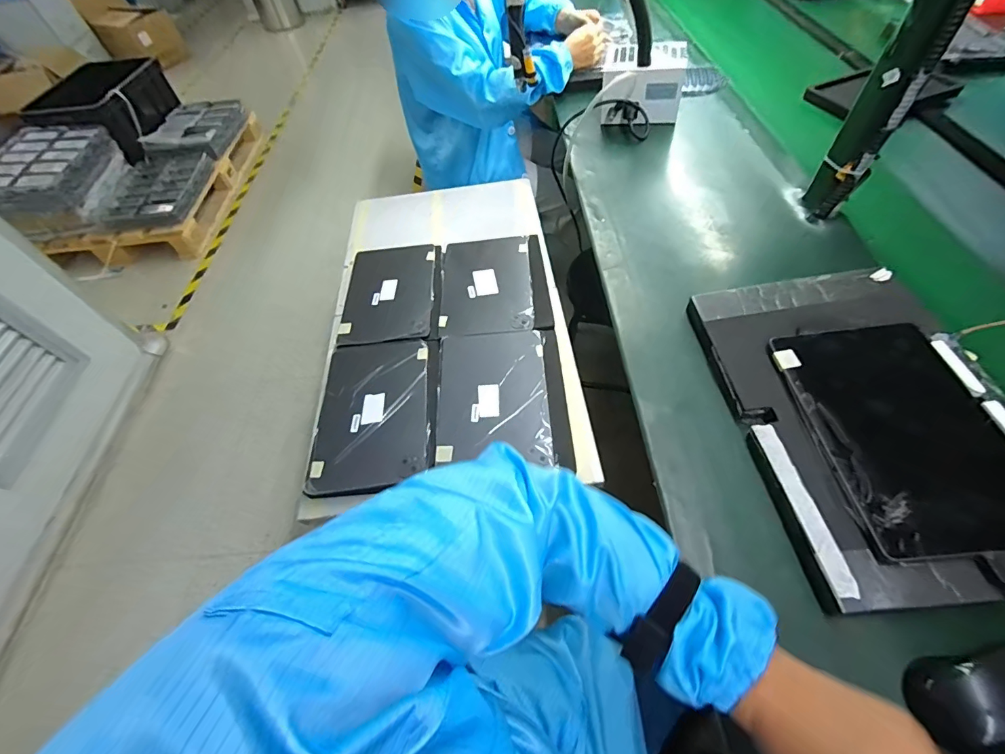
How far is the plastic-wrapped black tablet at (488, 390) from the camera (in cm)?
68.0
